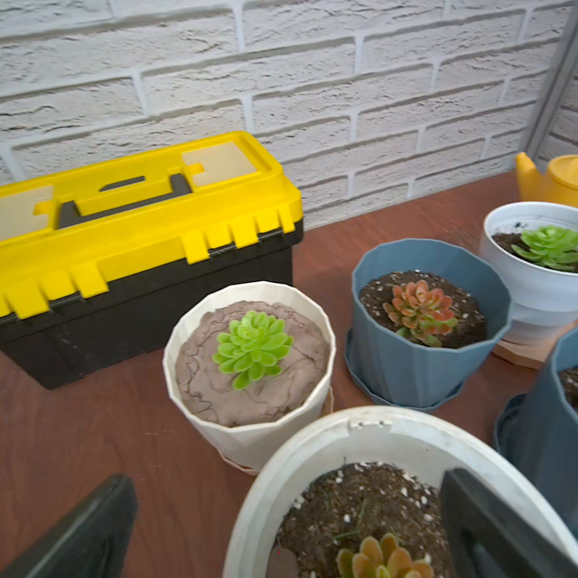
On which side, left or right, of the fingers is the small white pot seen at (398, 436)?
right
Am I to the right of the green succulent seen at (256, 342), meaning I should slide left? Write 1 for yes and 0 for no.
1
Along the approach direction, how far is the small white pot seen at (398, 436) past the fingertips in cm? Round it. Leave out the unit.
8
how much further does the gripper need to advance to be level with the green succulent seen at (256, 342)
Report lengths in cm. Round it. Leave out the unit.
16
